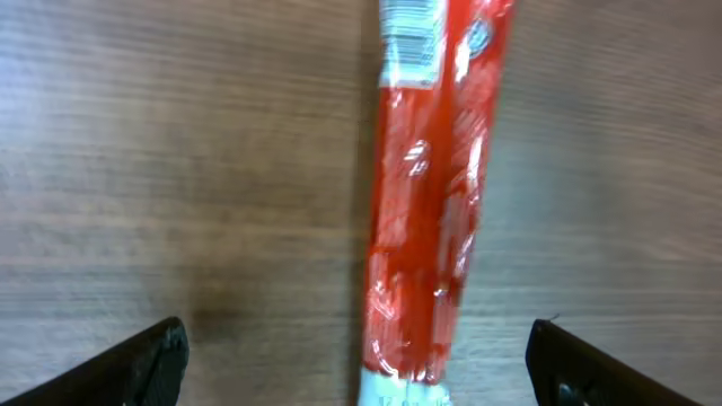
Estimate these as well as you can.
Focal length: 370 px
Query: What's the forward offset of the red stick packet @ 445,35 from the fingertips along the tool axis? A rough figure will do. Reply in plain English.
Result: The forward offset of the red stick packet @ 445,35 from the gripper's fingertips along the approach axis is 3 cm.
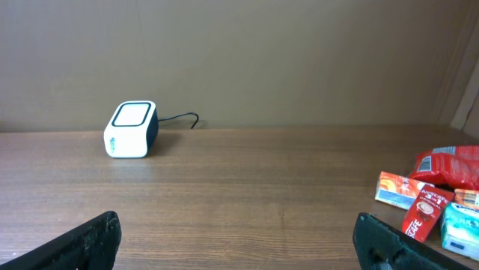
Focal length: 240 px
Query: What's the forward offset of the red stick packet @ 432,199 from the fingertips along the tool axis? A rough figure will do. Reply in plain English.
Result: The forward offset of the red stick packet @ 432,199 from the gripper's fingertips along the approach axis is 19 cm.
